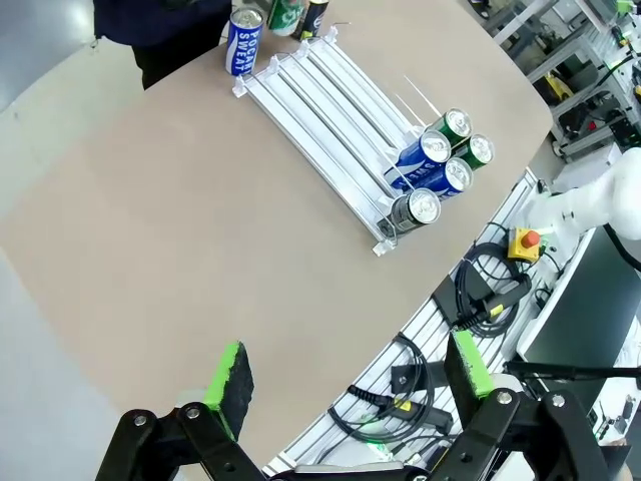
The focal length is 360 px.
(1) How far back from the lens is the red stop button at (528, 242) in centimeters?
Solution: ~77.7 centimeters
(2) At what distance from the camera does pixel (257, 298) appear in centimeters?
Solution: ~53.7 centimeters
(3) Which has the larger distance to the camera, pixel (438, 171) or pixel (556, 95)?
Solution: pixel (556, 95)
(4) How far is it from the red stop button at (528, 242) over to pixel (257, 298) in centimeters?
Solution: ~65.0 centimeters
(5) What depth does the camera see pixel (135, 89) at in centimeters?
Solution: ~139.7 centimeters
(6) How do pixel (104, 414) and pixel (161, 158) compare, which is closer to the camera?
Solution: pixel (161, 158)
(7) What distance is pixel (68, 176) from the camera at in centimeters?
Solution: ~48.1 centimeters
